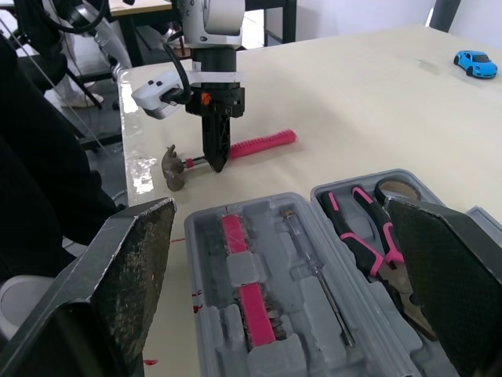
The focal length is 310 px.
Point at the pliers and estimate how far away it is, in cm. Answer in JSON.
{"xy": [389, 269], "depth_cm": 24.8}
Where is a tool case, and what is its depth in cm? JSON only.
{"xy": [391, 349], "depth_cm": 20.6}
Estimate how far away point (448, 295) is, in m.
0.07
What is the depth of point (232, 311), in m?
0.23
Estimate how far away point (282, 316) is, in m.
0.23
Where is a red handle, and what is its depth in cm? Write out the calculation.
Position in the image: (253, 145)
Edges: (230, 152), (294, 135)
Apparent size = √((294 - 230)² + (152 - 135)²) = 66 px
True size ≈ 9.1 cm
Depth = focal length × true size / apparent size = 310 × 9.1 / 66 = 42.7 cm
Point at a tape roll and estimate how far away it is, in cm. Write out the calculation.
Position in the image: (223, 15)
Edges: (204, 17), (243, 17)
Apparent size = 243 - 204 = 39 px
True size ≈ 3.7 cm
Depth = focal length × true size / apparent size = 310 × 3.7 / 39 = 29.4 cm
